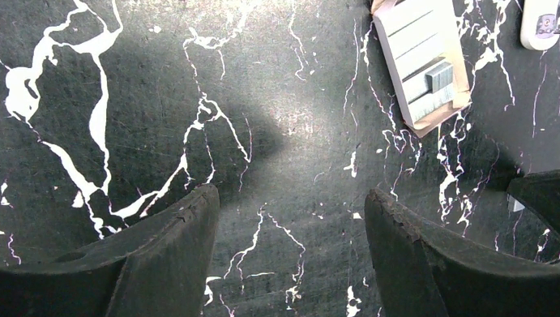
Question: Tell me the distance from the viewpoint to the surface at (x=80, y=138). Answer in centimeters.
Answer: ~15.3 cm

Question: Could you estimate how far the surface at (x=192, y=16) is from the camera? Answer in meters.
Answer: ~0.153 m

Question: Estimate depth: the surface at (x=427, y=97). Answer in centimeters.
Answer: ~20.1 cm

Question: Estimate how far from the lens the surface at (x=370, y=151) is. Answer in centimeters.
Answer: ~20.7 cm

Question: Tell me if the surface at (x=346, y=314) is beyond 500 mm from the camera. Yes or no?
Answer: No

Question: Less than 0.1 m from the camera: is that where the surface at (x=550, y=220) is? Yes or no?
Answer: No

